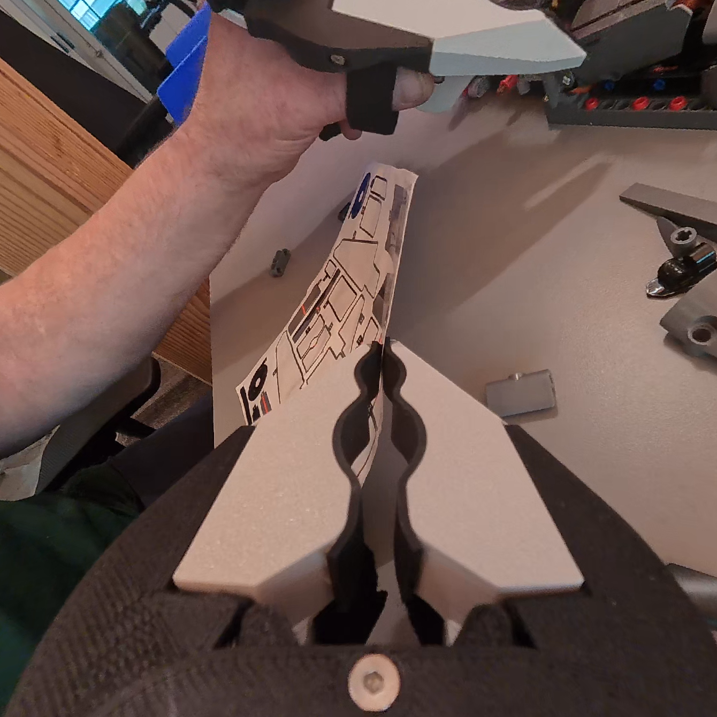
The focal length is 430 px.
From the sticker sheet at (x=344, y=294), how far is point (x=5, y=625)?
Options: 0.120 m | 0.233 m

0.233 m

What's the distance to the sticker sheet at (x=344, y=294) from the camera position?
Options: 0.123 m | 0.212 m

0.212 m

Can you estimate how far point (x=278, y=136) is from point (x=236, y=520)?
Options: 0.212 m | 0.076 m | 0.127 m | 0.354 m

0.212 m

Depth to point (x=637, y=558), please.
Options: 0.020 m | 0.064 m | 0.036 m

0.064 m

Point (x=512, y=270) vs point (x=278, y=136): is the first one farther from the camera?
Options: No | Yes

No

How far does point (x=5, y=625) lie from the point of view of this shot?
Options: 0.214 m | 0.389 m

0.214 m

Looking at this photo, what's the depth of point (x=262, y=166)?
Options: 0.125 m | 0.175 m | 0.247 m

0.247 m

